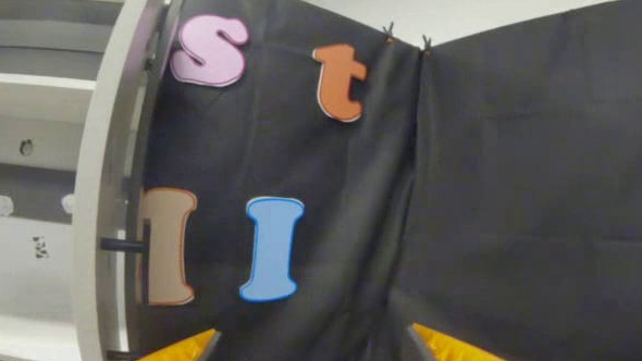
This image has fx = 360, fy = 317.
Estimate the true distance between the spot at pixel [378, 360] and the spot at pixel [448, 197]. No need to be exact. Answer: 626 mm
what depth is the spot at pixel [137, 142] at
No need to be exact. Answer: 389 mm
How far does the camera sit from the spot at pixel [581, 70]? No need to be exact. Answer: 598 mm
